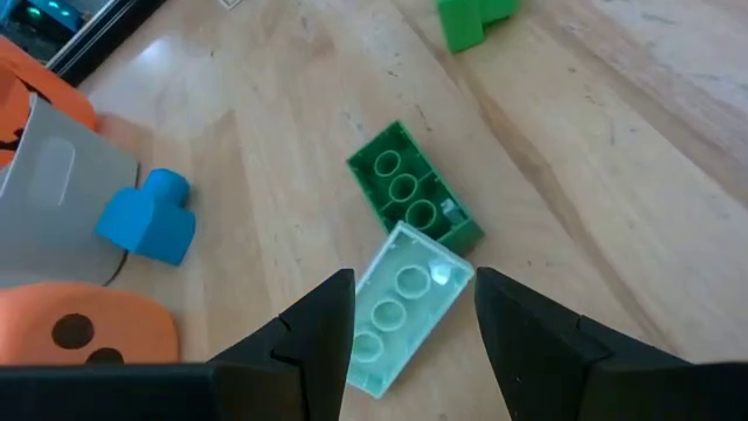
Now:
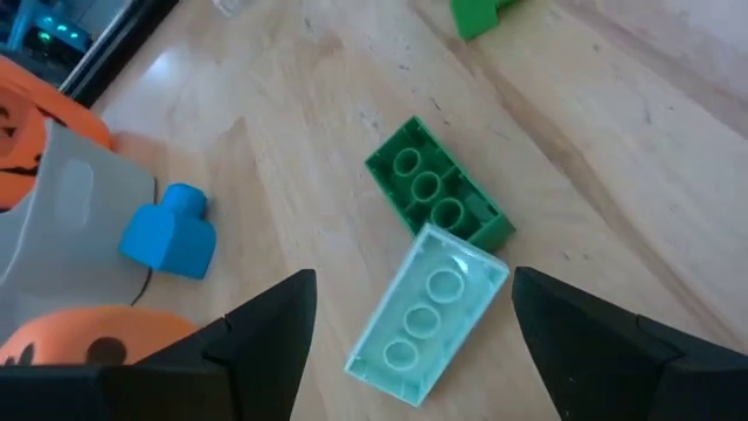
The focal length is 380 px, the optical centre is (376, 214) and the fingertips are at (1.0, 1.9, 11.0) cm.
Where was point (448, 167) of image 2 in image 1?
[425, 171]
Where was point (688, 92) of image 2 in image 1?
[647, 118]
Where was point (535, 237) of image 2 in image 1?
[502, 243]
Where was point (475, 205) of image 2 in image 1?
[448, 208]
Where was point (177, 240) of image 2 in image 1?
[155, 225]
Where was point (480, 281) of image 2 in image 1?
[446, 279]
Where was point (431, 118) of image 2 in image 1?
[414, 124]
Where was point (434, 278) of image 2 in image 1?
[402, 274]
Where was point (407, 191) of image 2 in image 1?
[385, 191]
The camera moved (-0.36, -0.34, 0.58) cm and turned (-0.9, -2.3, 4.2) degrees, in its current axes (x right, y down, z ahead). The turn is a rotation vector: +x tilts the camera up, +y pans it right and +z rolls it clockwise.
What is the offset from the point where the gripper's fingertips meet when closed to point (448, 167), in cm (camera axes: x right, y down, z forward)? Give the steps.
Same point in image 1: (425, 171)
Lens distortion: small
Without the rotation = (425, 171) rotated by (0.9, 2.3, -4.2) degrees = (437, 161)
Disparity in x = 437 - 448 = -11 px
Pixels from centre = 437 - 376 = 61 px
Depth = (focal length * move right - pixels from centre * move ahead) / disparity = (380 * (-0.36) - 61 * 0.58) / (-11) = (-136.8 - 35.38) / (-11) = -172.18 / (-11) = 15.7 cm
Right of the camera = (x - centre x) * depth / focal length = (448 - 376) * 15.7 / 380 = 3.0 cm
Down from the camera = (y - centre y) * depth / focal length = (167 - 214) * 15.7 / 380 = -1.9 cm
Offset = (right, down, depth) - fingertips = (3.0, -1.9, 15.7) - (1.0, 1.9, 11.0) = (2.0, -3.8, 4.7) cm
Between the fingers? no
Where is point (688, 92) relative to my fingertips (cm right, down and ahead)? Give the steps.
Same point in image 1: (647, 118)
Lens distortion: small
Without the rotation = (647, 118) rotated by (0.9, 2.3, -4.2) degrees = (664, 88)
Disparity in x = 664 - 688 = -24 px
Pixels from centre = 664 - 376 = 288 px
Depth = (focal length * move right - pixels from centre * move ahead) / disparity = (380 * (-0.36) - 288 * 0.58) / (-24) = (-136.8 - 167.04) / (-24) = -303.84 / (-24) = 12.7 cm
Right of the camera ≈ 10.6 cm
Down from the camera ≈ -4.1 cm
Offset = (right, down, depth) - fingertips = (10.6, -4.1, 12.7) - (1.0, 1.9, 11.0) = (9.6, -6.0, 1.7) cm
Between the fingers? no
